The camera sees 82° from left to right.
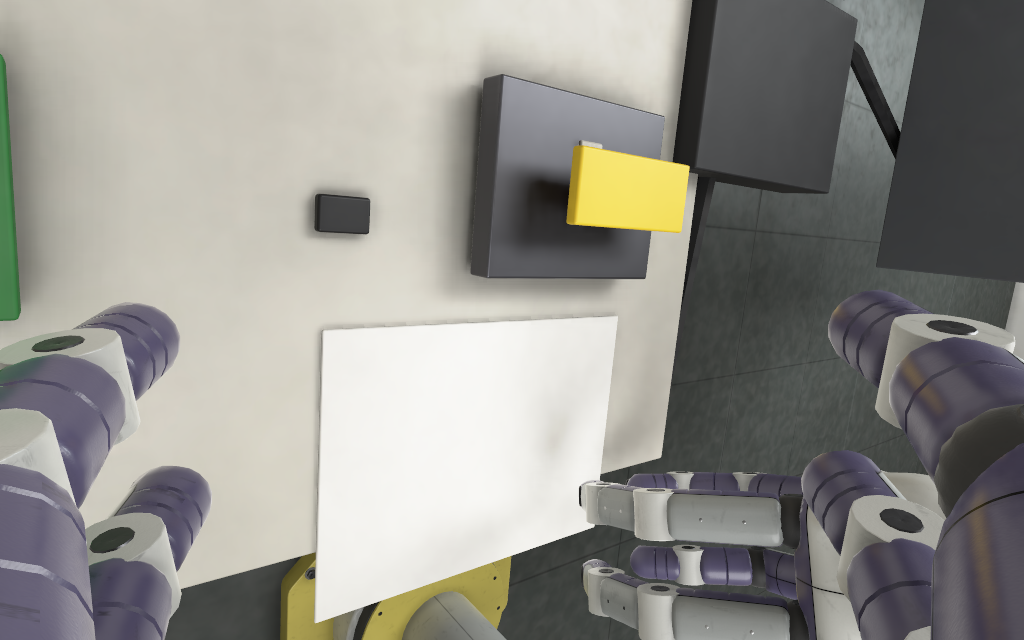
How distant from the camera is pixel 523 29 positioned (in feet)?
1.33

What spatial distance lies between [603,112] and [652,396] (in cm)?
27.4

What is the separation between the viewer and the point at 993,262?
0.69 meters

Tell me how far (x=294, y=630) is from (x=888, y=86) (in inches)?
108.05

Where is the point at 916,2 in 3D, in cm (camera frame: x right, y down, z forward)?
(161.9, -127.1, 236.2)

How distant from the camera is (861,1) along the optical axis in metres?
2.11

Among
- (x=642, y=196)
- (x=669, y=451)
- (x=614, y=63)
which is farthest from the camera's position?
(x=669, y=451)

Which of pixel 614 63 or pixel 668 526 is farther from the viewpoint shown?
pixel 614 63

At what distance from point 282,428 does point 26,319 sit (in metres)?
0.14

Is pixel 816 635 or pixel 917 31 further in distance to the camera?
pixel 917 31

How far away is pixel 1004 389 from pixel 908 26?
2.94 metres

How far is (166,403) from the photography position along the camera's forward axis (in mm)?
317

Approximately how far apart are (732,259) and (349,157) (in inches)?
70.21

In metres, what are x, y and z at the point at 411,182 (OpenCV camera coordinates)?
(-0.064, -0.088, 0.378)

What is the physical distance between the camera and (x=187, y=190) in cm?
30.5

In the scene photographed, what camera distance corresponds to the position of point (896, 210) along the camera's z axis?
2.539 ft

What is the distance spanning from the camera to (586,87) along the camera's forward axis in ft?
1.48

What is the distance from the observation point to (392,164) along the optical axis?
0.37 m

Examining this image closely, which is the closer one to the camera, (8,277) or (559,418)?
(8,277)

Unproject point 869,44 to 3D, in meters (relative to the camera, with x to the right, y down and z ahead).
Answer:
(1.335, -1.029, 2.203)

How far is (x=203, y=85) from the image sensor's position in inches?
11.84

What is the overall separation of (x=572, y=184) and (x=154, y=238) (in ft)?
0.79

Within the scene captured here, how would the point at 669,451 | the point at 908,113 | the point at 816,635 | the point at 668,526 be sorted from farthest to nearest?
the point at 669,451, the point at 908,113, the point at 668,526, the point at 816,635
